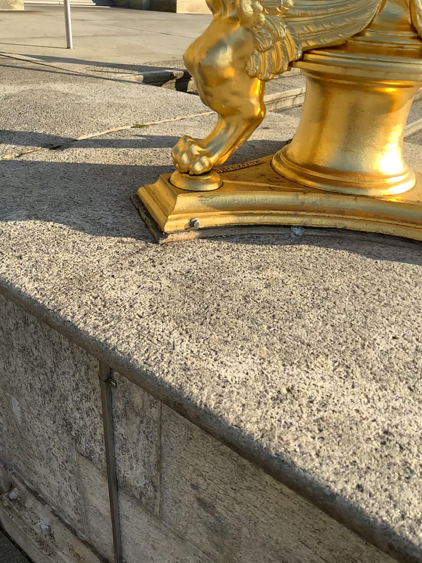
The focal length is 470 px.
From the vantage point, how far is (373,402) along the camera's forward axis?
0.56 meters

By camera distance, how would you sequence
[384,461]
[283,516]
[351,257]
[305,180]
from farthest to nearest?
[305,180] → [351,257] → [283,516] → [384,461]

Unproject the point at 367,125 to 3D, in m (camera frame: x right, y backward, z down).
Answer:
(0.31, -0.92, -0.29)

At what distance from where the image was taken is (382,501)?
0.46 metres

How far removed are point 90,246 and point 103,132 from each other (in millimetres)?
715

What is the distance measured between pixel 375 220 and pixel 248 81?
0.36 m

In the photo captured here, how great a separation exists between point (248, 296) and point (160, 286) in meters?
0.14

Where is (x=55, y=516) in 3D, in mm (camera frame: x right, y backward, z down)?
(-469, -1408, 728)

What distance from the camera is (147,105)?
1.78 metres

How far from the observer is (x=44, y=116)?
1.54 metres

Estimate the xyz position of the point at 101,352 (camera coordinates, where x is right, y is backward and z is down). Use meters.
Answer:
(-0.15, -0.63, 0.10)

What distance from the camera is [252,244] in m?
0.88

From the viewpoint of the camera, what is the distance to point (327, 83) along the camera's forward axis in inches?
36.3

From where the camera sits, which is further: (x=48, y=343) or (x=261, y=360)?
(x=48, y=343)

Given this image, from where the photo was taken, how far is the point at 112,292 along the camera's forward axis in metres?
0.73

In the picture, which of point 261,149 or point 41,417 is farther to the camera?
point 261,149

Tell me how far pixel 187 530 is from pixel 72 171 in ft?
2.77

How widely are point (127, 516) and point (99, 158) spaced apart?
2.93 ft

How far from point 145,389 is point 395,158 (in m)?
0.70

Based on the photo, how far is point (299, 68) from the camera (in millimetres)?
803

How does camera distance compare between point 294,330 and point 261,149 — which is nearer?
point 294,330

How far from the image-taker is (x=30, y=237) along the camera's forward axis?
86cm

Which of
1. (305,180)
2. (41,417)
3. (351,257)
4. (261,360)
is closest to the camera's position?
(261,360)
